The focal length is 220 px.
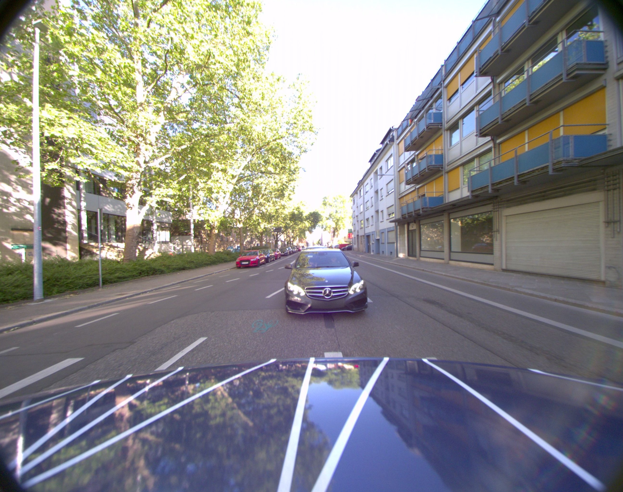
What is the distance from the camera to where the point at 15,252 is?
12.2 metres

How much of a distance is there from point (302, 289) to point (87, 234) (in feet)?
70.4

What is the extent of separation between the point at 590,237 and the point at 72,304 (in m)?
16.8

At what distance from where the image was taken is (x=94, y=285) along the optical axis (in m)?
8.65

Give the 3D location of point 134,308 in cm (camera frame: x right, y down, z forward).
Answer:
(-547, 184, 673)

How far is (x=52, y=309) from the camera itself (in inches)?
260

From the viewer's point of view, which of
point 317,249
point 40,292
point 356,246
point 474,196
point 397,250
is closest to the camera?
point 40,292

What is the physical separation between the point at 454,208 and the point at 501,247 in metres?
3.76

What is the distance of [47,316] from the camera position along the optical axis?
235 inches

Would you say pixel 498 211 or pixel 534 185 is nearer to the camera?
pixel 534 185

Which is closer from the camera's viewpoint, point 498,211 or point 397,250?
point 498,211

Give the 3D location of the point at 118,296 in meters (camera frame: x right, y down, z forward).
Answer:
(-7.33, 1.80, 8.24)

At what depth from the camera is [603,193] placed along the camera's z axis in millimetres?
6602

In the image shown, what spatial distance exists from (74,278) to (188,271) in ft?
22.2

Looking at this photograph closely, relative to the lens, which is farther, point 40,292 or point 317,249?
point 317,249

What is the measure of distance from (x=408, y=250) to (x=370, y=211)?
1442 cm

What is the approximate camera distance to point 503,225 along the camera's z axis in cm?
1010

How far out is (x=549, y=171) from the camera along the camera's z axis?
678 centimetres

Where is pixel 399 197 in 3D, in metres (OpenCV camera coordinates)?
(8.77, -5.18, 22.20)

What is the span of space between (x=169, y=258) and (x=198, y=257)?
2.78 metres

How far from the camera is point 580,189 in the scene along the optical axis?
715 cm

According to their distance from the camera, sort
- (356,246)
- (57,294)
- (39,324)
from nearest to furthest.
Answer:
(39,324), (57,294), (356,246)

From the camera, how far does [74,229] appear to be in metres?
15.3
